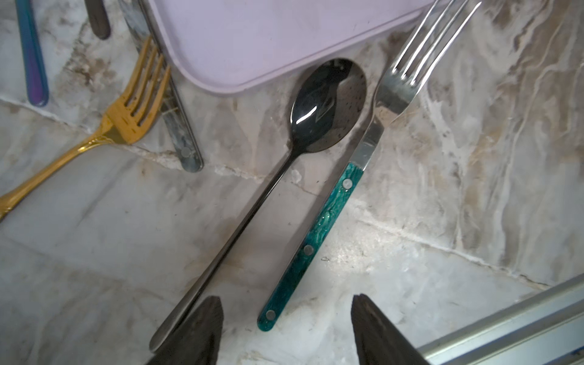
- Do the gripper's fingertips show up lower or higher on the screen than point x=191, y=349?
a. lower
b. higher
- b
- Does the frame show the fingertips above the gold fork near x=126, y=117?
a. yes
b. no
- b
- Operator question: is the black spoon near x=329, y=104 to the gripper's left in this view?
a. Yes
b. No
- b
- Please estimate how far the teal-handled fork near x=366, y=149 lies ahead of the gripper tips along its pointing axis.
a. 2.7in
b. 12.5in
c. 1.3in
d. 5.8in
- a
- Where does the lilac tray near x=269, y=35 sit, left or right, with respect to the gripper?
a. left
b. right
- a
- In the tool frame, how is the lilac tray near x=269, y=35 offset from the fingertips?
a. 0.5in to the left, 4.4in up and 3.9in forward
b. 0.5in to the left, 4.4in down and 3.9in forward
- a
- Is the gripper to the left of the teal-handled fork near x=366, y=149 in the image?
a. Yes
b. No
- a
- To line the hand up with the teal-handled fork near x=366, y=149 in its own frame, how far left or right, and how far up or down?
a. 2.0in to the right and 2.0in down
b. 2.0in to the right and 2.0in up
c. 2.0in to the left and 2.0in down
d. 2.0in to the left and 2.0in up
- b
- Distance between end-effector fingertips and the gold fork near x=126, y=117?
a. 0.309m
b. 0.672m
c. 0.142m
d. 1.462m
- c
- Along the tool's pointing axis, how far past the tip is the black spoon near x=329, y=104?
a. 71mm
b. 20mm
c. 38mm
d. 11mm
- a
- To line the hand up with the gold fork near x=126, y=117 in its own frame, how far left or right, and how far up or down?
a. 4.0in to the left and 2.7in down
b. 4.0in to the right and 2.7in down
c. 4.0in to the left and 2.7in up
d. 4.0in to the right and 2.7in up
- c
